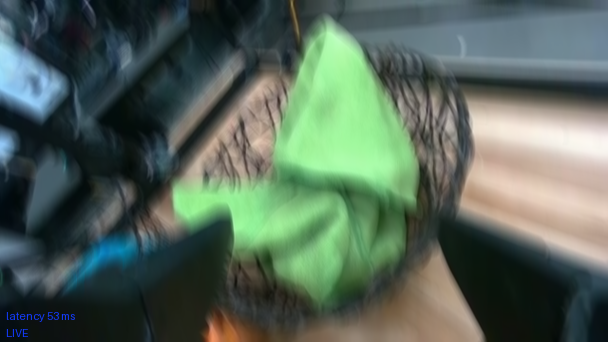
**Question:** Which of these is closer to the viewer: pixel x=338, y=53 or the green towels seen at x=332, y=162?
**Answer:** the green towels seen at x=332, y=162

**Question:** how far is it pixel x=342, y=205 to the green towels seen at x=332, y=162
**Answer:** about 1.7 inches

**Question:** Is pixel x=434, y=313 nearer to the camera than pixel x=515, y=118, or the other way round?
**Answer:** pixel x=434, y=313

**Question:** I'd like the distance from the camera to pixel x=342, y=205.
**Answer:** about 10.4 inches

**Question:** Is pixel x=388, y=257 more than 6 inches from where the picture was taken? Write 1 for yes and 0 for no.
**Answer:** 1

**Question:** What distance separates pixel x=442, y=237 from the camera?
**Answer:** about 4.1 inches

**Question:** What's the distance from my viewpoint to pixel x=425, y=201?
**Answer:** about 12.4 inches

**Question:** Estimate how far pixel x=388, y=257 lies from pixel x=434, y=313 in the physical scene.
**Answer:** about 2.4 inches

